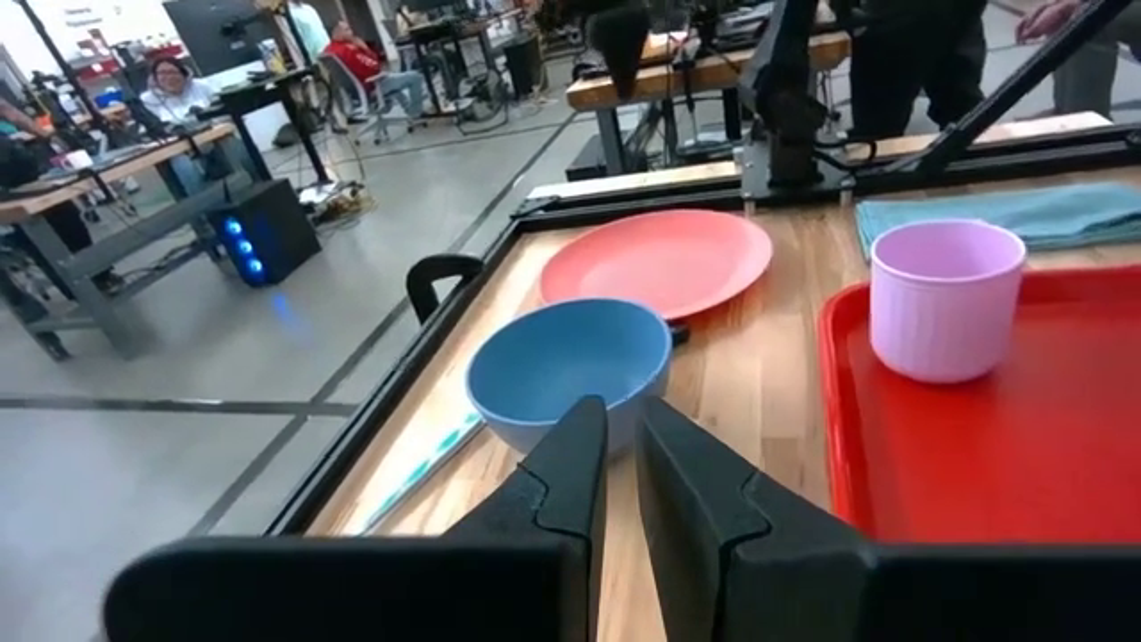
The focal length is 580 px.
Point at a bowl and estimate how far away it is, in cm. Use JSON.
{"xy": [580, 348], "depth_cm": 48.3}
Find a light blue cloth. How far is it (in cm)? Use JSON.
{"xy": [1075, 214], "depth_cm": 51.3}
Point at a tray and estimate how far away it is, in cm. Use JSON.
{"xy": [992, 460], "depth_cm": 33.9}
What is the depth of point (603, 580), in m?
0.34
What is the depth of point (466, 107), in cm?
592.0
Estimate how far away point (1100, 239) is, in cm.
48.9
